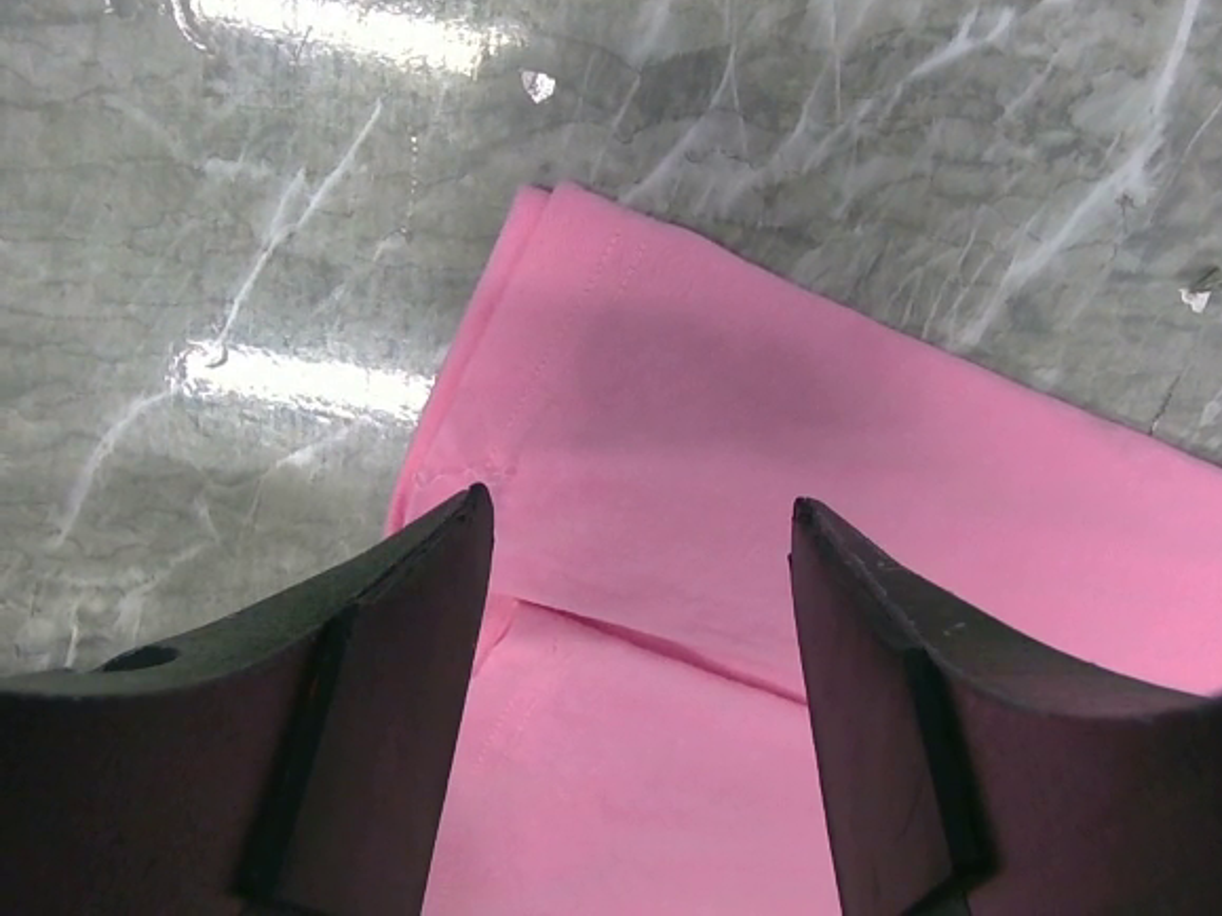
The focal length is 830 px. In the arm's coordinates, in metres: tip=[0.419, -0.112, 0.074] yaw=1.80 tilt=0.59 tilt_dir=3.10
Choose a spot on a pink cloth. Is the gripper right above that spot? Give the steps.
Pink cloth: at (644, 393)
Where the gripper would land: (610, 415)
Error right in the picture ≈ 0.008 m
Error up in the picture ≈ 0.005 m
Picture right, in the arm's axes = (cos(yaw), sin(yaw)) = (cos(1.80), sin(1.80)) = (-0.227, 0.974)
Picture up, in the arm's axes = (-sin(yaw), cos(yaw)) = (-0.974, -0.227)
Move = error right · picture right + error up · picture up = 0.008 · (-0.227, 0.974) + 0.005 · (-0.974, -0.227) = (-0.007, 0.007) m
Goal = tip + move = (0.419, -0.112) + (-0.007, 0.007) = (0.412, -0.105) m
Distance to move = √((-0.007)² + 0.007²) = 0.010 m
Lined up (within 0.02 m)? 0.010 < 0.02, so yes
